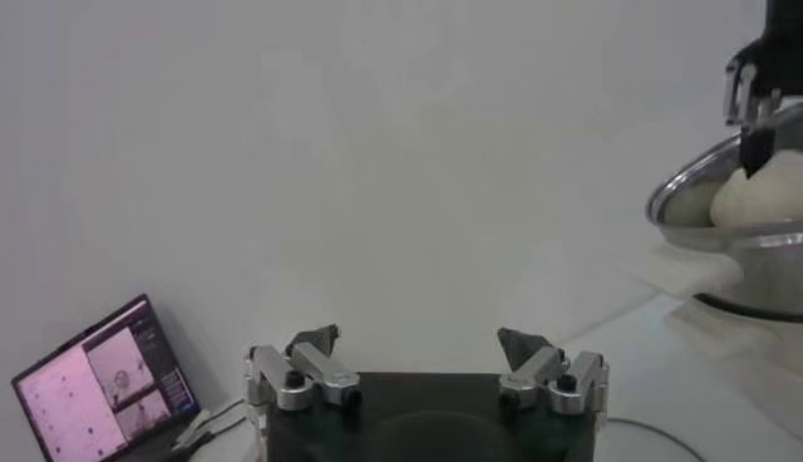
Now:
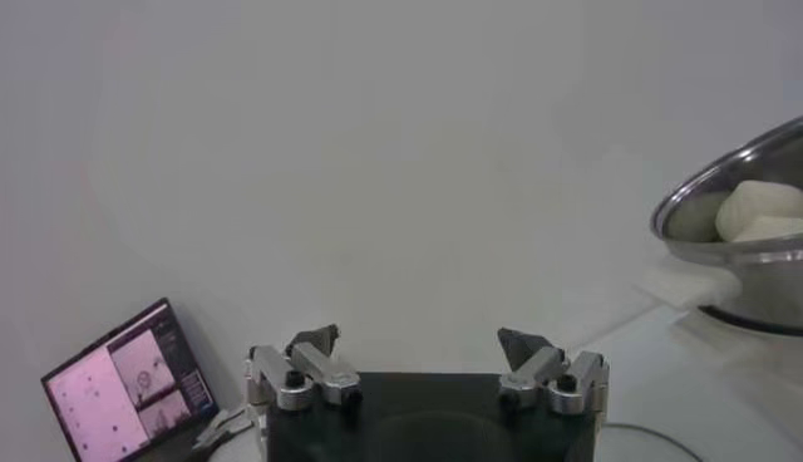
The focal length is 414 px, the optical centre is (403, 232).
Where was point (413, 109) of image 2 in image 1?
[401, 99]
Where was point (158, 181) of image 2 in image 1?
[137, 172]
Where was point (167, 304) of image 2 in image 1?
[146, 300]
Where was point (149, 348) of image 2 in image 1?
[127, 346]
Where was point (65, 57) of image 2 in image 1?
[37, 41]
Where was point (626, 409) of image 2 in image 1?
[623, 402]
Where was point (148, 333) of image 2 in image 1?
[126, 331]
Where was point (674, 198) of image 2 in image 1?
[669, 186]
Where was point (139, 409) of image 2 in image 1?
[116, 411]
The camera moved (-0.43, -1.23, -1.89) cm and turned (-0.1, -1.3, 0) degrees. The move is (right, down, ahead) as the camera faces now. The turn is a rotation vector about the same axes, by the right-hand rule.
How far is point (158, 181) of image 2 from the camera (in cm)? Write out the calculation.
In image 1: (137, 172)
Lens distortion: small
With the camera's turn undone = (137, 172) rotated by (0.1, 1.3, 0) degrees = (150, 172)
Shift in y = 172 - 181 = -9 px, too small to triangulate
Estimated depth ~ 73.8 cm
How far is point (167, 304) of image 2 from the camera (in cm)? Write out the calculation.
In image 1: (146, 300)
Lens distortion: small
With the camera's turn undone = (146, 300) rotated by (0.1, 1.3, 0) degrees = (159, 298)
Shift in x = 159 - 167 = -8 px, too small to triangulate
Estimated depth ~ 73.9 cm
